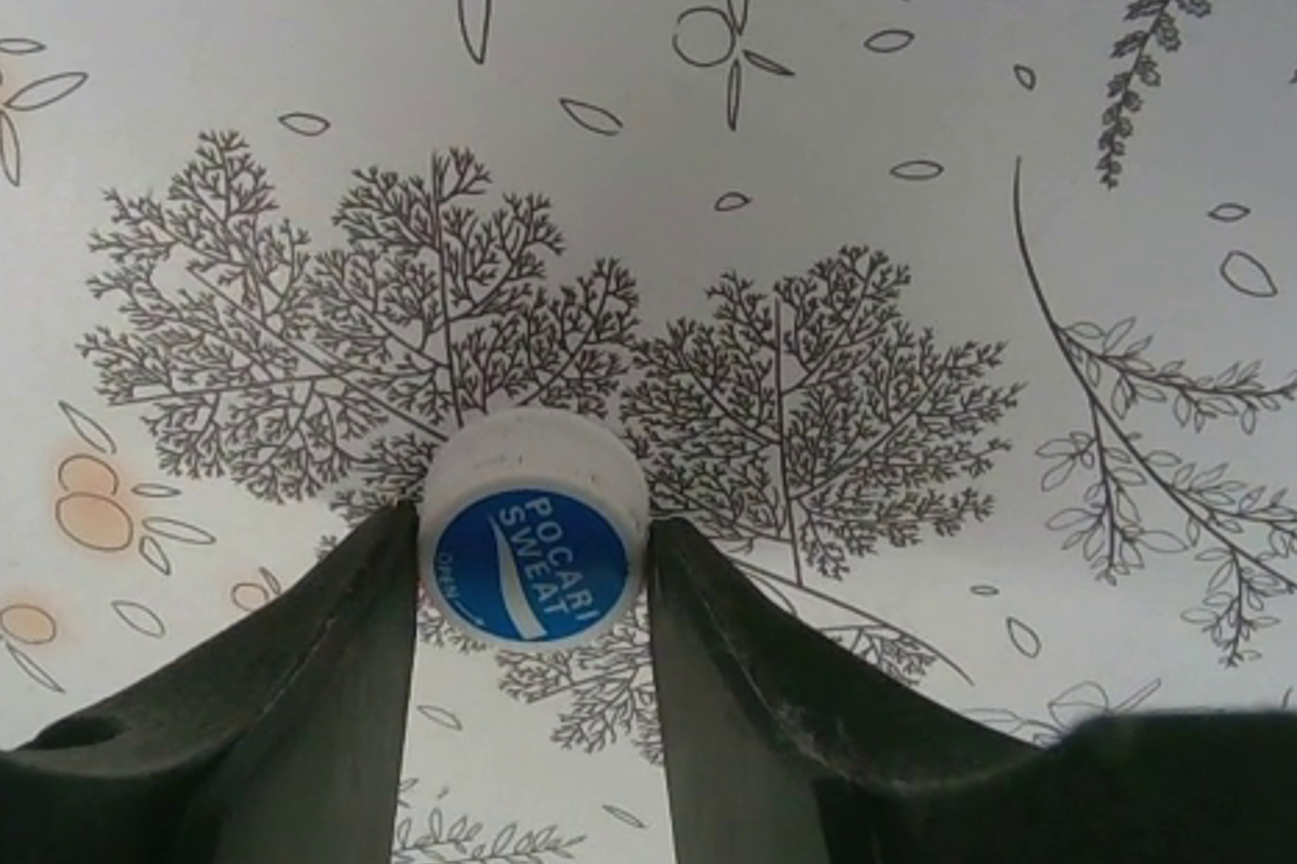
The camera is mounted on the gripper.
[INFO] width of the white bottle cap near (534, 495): 28 mm.
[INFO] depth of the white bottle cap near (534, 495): 135 mm.
